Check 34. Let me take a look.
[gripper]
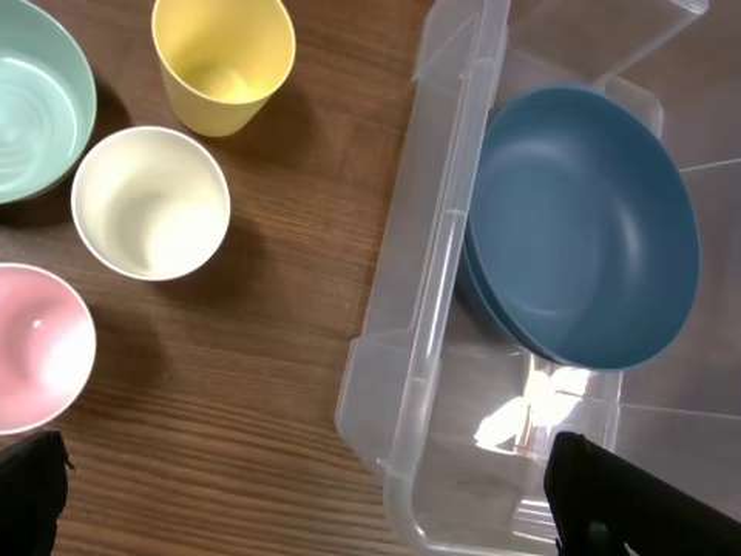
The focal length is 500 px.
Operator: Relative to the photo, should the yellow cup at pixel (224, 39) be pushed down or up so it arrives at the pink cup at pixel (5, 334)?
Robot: down
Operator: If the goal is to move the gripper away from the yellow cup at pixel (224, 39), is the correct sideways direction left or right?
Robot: right
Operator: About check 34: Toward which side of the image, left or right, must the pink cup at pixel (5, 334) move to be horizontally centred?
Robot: right
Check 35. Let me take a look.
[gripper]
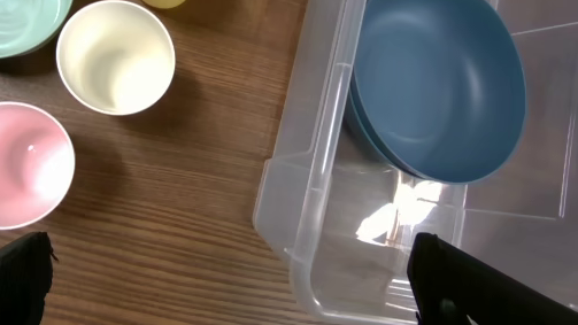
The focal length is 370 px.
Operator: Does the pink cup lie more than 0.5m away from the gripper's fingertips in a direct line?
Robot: no
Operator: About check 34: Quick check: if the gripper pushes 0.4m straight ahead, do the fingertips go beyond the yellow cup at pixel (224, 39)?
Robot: yes
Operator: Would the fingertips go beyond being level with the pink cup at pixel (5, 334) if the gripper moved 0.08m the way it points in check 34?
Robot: no
